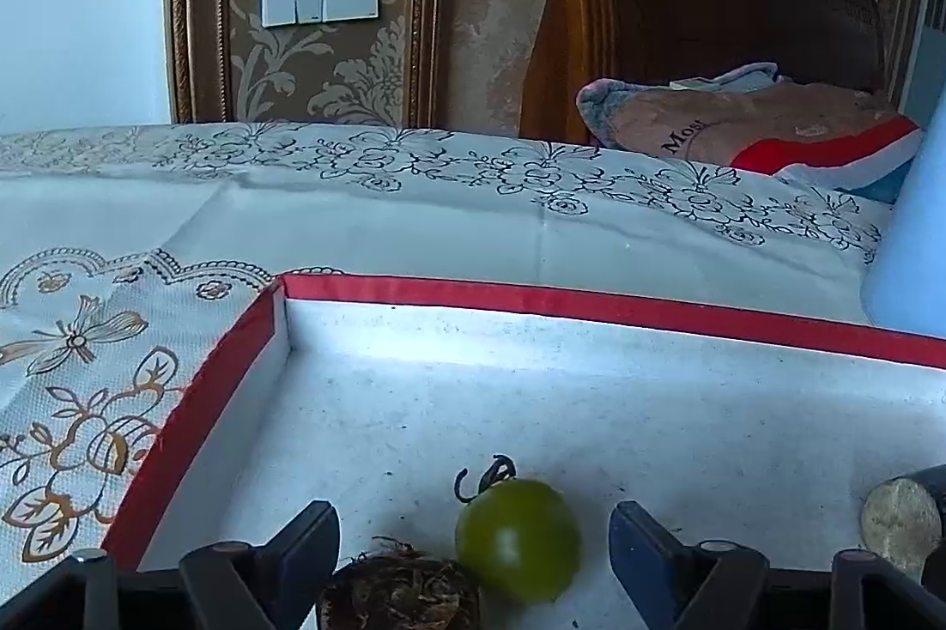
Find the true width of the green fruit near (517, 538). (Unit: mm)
~33 mm

